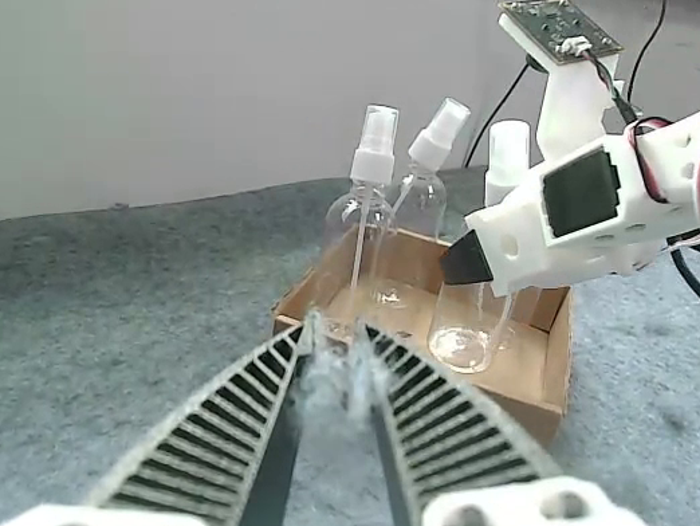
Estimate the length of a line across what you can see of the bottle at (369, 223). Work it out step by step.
Actual size ≈ 4.0 cm
Endpoints: (326, 217), (395, 227)
Apparent size = sqrt((395 - 326)^2 + (227 - 217)^2) = 70 px
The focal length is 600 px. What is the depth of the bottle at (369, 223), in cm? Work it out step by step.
Depth = focal length * actual size / apparent size = 600 * 4.0 / 70 = 34.3 cm
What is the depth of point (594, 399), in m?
0.371
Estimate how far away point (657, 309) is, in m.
0.486
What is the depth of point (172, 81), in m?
0.476
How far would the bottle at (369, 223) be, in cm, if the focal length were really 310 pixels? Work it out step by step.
Depth = focal length * actual size / apparent size = 310 * 4.0 / 70 = 17.7 cm
